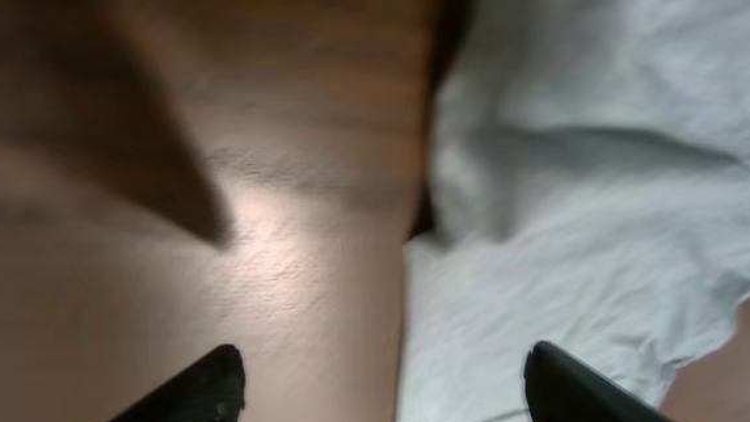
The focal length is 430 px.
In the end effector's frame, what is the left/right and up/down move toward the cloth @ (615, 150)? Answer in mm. 71 mm right, 33 mm up
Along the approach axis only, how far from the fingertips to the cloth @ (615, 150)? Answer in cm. ~6 cm
